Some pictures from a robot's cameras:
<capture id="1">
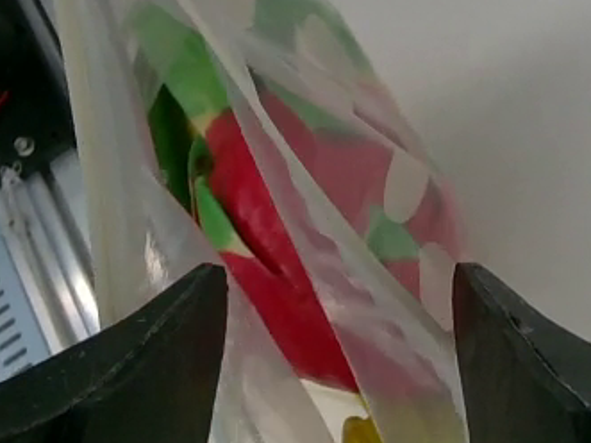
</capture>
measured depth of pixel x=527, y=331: 10.4 cm
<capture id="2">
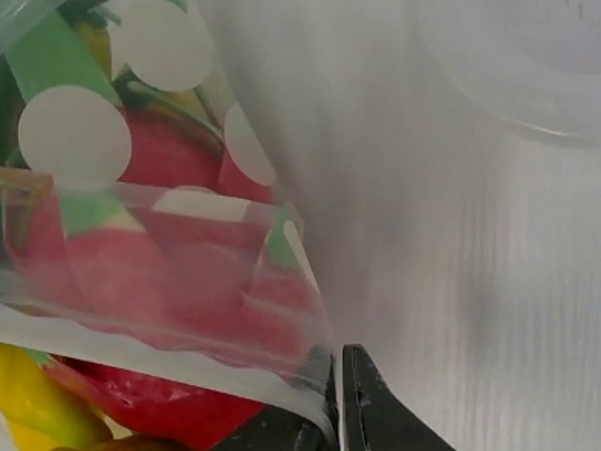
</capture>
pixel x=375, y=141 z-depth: 24.2 cm
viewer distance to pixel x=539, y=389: 21.0 cm
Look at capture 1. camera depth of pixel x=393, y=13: 45.0 cm
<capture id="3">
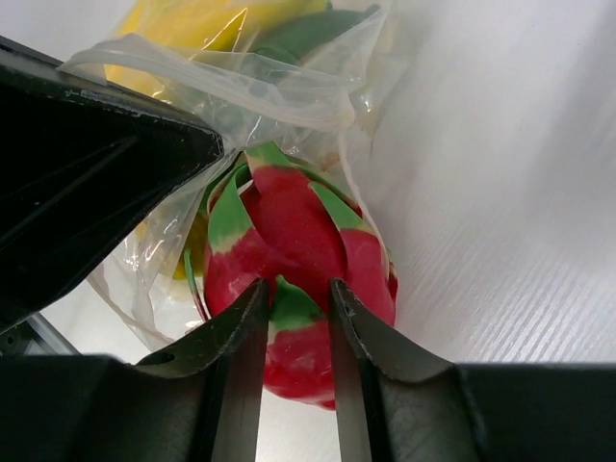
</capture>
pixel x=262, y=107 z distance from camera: 15.0 cm
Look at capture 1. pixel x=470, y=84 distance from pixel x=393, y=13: 7.4 cm
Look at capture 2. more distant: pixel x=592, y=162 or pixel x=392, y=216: pixel x=392, y=216
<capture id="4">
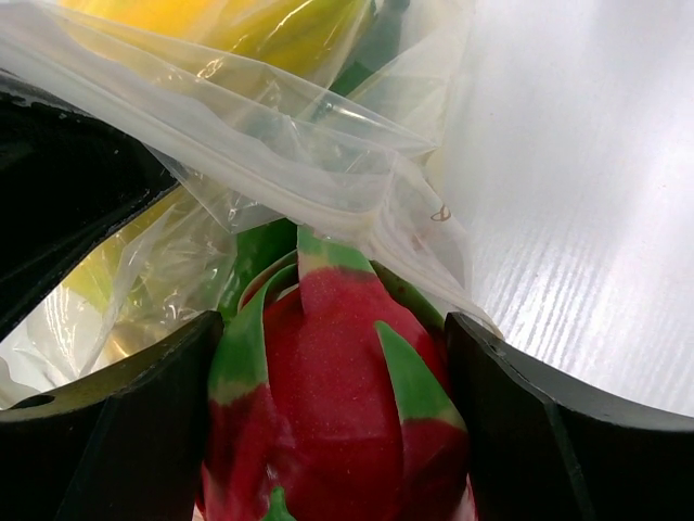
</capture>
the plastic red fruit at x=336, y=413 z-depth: 9.8 cm
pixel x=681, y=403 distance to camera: 18.0 cm
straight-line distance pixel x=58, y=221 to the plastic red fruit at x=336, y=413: 7.0 cm
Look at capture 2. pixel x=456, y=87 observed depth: 22.8 cm
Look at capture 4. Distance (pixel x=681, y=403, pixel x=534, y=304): 7.4 cm
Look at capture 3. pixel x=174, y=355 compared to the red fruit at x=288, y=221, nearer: pixel x=174, y=355
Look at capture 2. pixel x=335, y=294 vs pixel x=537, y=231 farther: pixel x=335, y=294
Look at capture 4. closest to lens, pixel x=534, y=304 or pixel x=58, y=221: pixel x=58, y=221
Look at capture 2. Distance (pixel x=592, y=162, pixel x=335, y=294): 11.1 cm
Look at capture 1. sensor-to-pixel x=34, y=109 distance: 50.0 cm
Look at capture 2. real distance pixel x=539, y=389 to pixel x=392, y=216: 8.6 cm
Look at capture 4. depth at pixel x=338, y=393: 10.2 cm
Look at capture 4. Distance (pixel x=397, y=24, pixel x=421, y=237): 9.6 cm
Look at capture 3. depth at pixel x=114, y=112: 9.7 cm
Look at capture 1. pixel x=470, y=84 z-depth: 42.2 cm
